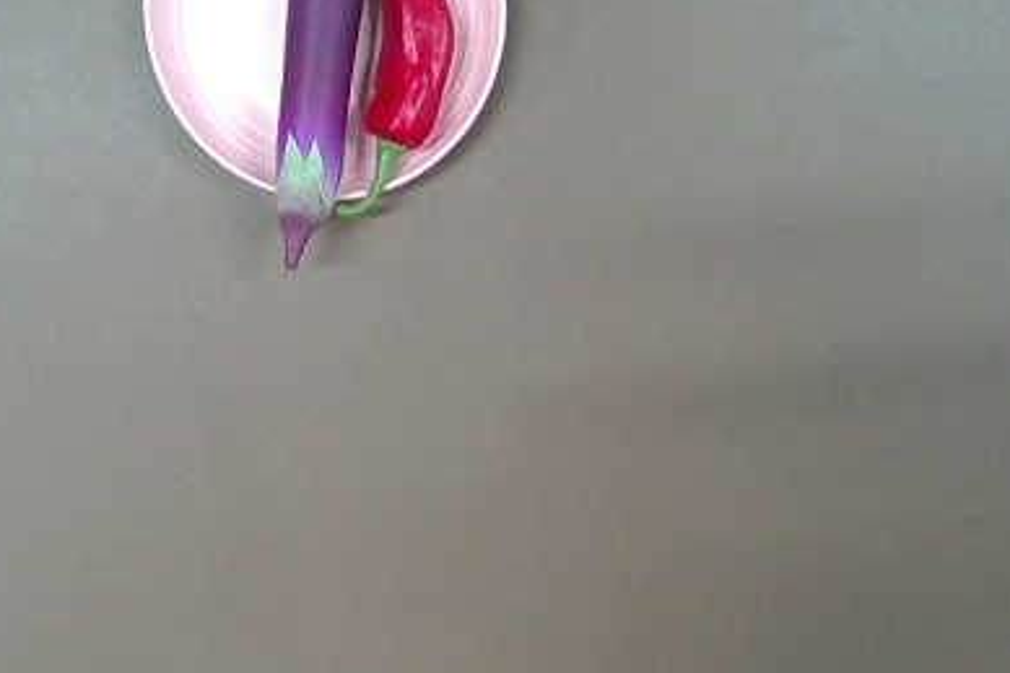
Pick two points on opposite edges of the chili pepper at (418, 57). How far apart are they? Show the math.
Actual size ≈ 3.9 cm
Opposite edges: (379, 51), (450, 63)
Size in the image = sqrt((450 - 379)^2 + (63 - 51)^2) = 72 px
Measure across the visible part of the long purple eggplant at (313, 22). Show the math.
Actual size ≈ 3.7 cm
Opposite edges: (287, 20), (357, 28)
Size in the image = sqrt((357 - 287)^2 + (28 - 20)^2) = 70 px
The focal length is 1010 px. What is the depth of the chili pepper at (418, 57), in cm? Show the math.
Depth = focal length * actual size / size in the image = 1010 * 3.9 / 72 = 54.7 cm
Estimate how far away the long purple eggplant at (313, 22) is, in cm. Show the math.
Depth = focal length * actual size / size in the image = 1010 * 3.7 / 70 = 53.4 cm
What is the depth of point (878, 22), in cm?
56.6
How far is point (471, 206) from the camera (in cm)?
59.5
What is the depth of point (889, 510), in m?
0.64
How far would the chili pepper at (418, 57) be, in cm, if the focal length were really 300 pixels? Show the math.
Depth = focal length * actual size / size in the image = 300 * 3.9 / 72 = 16.2 cm
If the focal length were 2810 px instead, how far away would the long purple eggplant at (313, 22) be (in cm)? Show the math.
Depth = focal length * actual size / size in the image = 2810 * 3.7 / 70 = 148.5 cm
